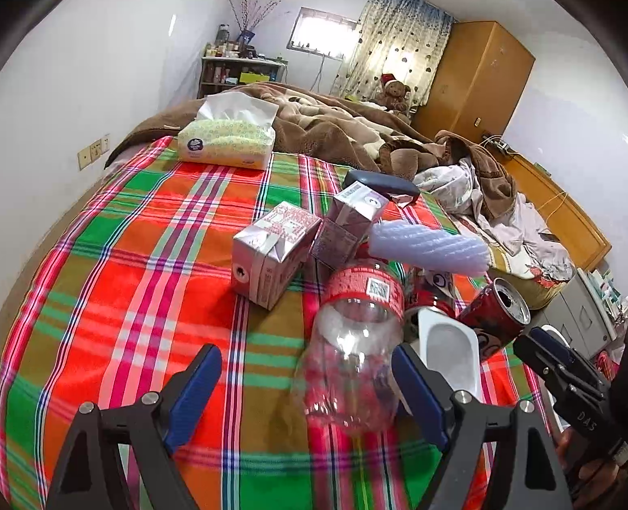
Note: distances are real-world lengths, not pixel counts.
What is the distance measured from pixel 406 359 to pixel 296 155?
0.405 meters

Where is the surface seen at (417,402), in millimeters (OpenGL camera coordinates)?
(39, -54, -75)

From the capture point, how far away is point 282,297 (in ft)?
0.645

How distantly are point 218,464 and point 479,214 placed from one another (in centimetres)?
110.5

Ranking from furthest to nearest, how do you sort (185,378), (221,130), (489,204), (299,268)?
(489,204) > (221,130) > (299,268) > (185,378)

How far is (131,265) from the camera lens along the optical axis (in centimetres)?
17.1

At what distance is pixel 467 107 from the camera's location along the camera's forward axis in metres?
1.537

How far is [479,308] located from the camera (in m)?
0.158

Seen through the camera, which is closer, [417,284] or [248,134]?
[417,284]

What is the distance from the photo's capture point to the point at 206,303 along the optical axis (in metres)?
0.171

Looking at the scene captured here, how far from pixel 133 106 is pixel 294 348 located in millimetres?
1599

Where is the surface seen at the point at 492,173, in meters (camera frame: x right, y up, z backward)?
(0.814, 0.396, -0.885)

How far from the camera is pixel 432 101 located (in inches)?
78.04

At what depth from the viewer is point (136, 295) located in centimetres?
15.4

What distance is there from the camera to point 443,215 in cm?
43.8

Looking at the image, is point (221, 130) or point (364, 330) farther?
point (221, 130)

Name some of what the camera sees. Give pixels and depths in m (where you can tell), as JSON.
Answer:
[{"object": "clear plastic bottle", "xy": [351, 347]}, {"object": "red can", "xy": [493, 318], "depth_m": 0.144}, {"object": "plaid-covered table", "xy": [121, 278], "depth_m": 0.159}, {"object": "tissue pack", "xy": [226, 136], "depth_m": 0.314}, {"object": "dark glasses case", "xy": [380, 183]}, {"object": "white yogurt cup", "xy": [449, 351], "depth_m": 0.137}]

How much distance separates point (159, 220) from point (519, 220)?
138.8cm
